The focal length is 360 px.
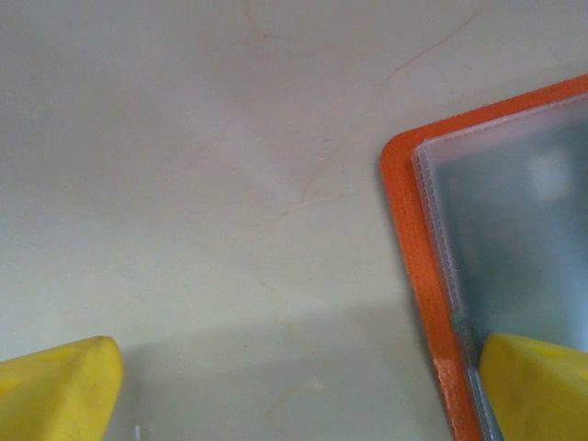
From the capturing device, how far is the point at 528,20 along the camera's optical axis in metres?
0.089

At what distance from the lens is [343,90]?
94 mm

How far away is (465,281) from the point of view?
95 millimetres

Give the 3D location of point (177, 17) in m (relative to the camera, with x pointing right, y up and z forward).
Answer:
(-0.032, 0.055, 0.097)

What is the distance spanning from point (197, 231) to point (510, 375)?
8.5 cm

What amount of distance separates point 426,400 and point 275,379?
0.140 feet

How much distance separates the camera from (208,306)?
10.3 cm

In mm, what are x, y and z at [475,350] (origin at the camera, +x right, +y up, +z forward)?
(49, -35, 96)

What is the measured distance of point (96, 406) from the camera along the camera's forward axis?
8.4cm

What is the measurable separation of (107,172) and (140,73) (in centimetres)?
2.9

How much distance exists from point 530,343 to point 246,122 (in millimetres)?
88

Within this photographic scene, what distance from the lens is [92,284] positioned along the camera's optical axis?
0.349ft

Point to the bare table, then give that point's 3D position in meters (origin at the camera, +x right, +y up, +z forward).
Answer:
(231, 184), at (-0.017, 0.010, 0.099)

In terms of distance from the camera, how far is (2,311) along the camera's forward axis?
110mm

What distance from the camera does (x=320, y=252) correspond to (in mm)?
99
